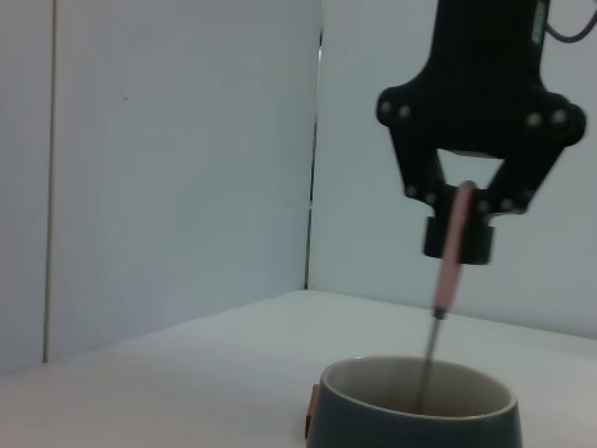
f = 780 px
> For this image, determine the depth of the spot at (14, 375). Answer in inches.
22 in
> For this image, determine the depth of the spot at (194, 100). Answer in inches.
28 in
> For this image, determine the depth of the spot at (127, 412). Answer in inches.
20 in
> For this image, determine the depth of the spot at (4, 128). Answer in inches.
21 in
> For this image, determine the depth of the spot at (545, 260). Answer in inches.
32 in
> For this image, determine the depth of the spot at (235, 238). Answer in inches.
31 in
